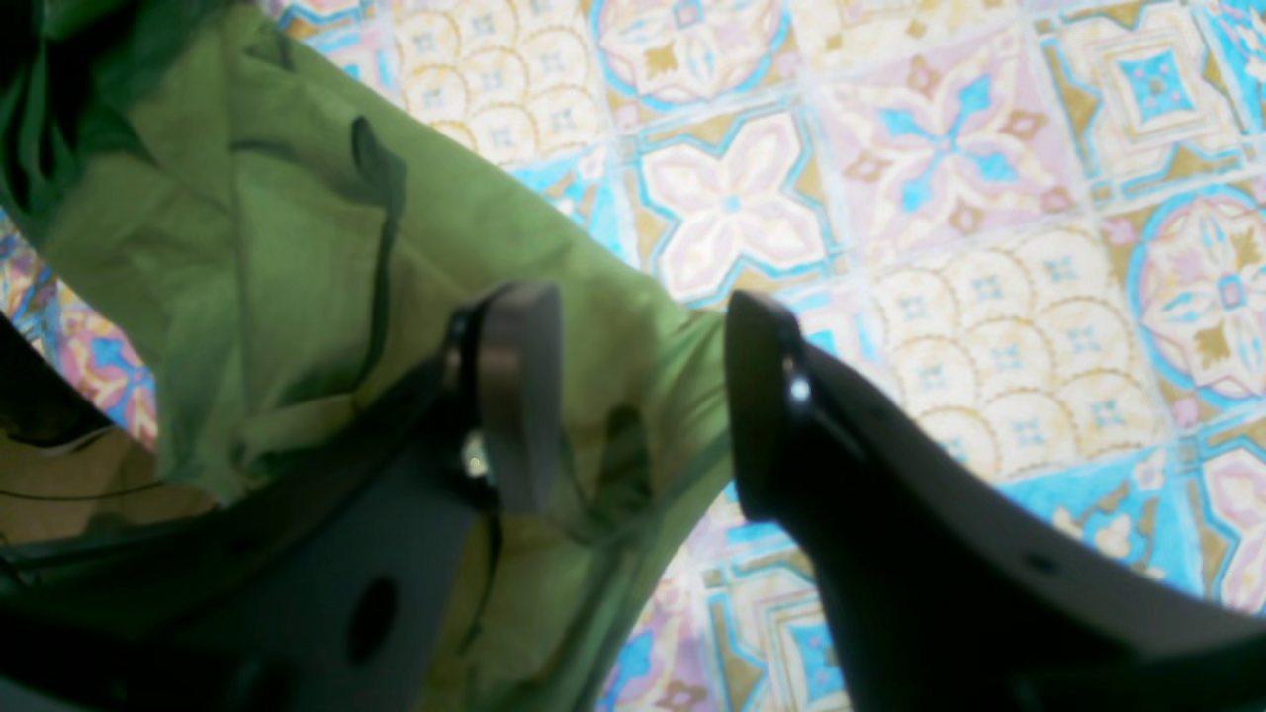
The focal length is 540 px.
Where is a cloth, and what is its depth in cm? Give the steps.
Pixel: (270, 223)
Endpoints: (207, 490), (443, 136)
Size in the image = √((443 − 207)² + (490 − 136)²) = 425 px
True size ≈ 16.2 cm
Distance = focal length × true size ÷ size in the image = 540 × 16.2 ÷ 425 = 20.6 cm
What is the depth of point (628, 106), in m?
0.24
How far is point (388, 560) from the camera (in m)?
0.07
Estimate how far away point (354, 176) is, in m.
0.21
